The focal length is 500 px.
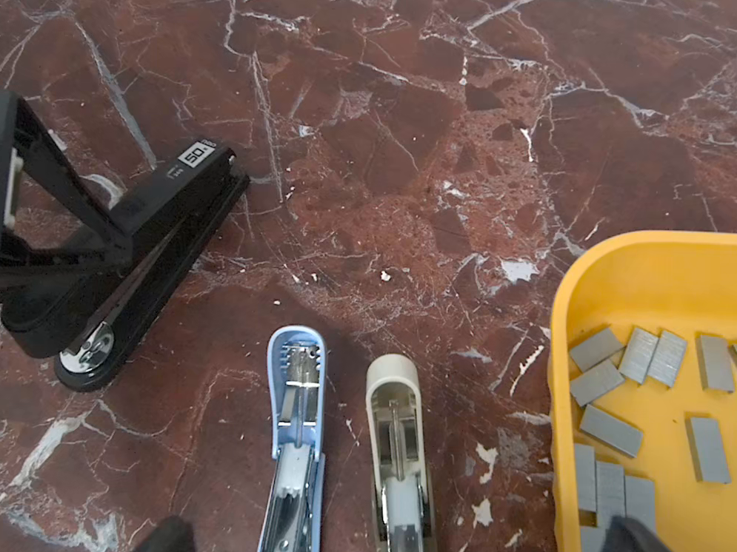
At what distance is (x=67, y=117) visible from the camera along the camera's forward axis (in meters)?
0.380

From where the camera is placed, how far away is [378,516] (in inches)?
8.78

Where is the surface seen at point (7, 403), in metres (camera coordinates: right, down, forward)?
(-0.194, 0.064, 0.285)

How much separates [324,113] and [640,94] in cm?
22.5

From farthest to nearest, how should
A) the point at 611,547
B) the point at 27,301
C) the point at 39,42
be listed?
the point at 39,42 → the point at 27,301 → the point at 611,547

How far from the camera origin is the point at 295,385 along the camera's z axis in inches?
9.78

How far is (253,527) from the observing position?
0.806 feet

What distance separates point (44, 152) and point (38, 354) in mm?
103

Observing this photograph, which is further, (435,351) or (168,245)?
(168,245)

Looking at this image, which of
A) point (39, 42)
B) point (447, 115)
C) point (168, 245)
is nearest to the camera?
point (168, 245)

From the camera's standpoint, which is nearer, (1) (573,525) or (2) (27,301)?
(1) (573,525)

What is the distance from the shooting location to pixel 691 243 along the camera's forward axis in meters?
0.217

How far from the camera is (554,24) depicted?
0.379 m

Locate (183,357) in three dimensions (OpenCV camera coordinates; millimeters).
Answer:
(-102, 42, 286)

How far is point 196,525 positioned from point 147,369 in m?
0.083

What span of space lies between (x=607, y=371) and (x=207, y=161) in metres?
0.248

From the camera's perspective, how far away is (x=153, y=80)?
389 millimetres

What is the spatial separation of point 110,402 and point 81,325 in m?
0.045

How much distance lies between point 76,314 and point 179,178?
86 mm

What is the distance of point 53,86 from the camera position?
396 mm

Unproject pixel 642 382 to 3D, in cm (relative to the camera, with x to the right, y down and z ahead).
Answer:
(13.9, 5.0, 24.9)

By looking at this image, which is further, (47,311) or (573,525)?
(47,311)

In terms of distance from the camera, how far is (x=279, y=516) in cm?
23.3
